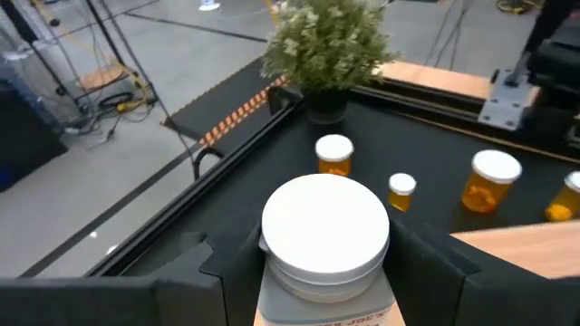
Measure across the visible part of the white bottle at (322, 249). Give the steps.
Real size ≈ 3.4 cm
Edges: (265, 249), (385, 249)
Size in the image = 385 - 265 = 120 px
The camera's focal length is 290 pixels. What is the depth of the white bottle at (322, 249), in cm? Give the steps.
Depth = focal length * real size / size in the image = 290 * 3.4 / 120 = 8.2 cm
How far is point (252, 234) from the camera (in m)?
0.079
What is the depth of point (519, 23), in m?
2.580
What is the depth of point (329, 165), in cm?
37.7
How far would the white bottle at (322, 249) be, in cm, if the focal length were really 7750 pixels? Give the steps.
Depth = focal length * real size / size in the image = 7750 * 3.4 / 120 = 219.6 cm
